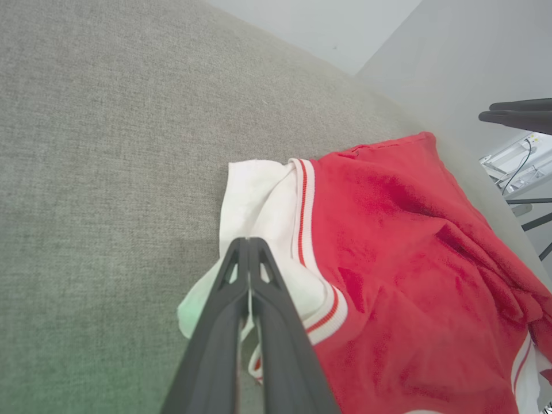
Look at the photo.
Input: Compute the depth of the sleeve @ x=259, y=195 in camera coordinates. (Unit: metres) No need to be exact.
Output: 0.16
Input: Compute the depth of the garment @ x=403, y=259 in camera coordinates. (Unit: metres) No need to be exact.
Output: 0.22
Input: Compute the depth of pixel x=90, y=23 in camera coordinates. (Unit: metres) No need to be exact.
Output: 0.17
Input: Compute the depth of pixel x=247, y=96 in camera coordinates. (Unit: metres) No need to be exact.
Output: 0.22
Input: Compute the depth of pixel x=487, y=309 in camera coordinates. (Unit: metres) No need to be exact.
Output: 0.25
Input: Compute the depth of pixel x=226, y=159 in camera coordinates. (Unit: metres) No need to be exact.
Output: 0.18
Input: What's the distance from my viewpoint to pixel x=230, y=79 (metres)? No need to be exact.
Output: 0.22
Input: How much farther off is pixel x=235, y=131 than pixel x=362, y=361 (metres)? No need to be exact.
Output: 0.03
